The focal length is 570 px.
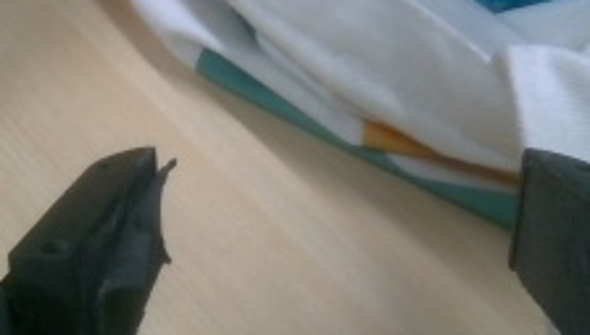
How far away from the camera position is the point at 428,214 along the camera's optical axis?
184mm

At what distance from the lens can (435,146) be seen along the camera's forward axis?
0.552 feet

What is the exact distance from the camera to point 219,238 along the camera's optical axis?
17.5 centimetres

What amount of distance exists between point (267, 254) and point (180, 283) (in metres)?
0.03

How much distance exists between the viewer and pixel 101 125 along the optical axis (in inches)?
7.63

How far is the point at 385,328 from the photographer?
16.4 centimetres

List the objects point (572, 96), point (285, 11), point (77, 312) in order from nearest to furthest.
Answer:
1. point (77, 312)
2. point (572, 96)
3. point (285, 11)

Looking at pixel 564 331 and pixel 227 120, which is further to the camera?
pixel 227 120

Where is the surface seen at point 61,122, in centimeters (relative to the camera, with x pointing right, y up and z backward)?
(-8.0, 1.5, -19.4)

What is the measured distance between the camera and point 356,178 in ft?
0.62

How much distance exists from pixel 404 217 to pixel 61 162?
0.11m

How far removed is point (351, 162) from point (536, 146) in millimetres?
82

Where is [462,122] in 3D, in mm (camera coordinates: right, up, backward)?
(46, 12, -158)

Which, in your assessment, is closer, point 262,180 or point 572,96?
point 572,96

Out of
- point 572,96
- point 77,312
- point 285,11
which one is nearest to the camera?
point 77,312

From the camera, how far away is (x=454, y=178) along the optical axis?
0.18m

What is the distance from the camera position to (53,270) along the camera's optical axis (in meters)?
0.07

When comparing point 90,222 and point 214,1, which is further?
point 214,1

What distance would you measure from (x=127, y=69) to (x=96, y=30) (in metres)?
0.03

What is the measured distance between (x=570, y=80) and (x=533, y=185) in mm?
31

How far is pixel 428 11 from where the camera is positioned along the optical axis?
0.15 meters

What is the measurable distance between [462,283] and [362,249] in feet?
0.10

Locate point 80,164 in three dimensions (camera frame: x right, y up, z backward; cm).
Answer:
(-7.0, 0.1, -18.5)
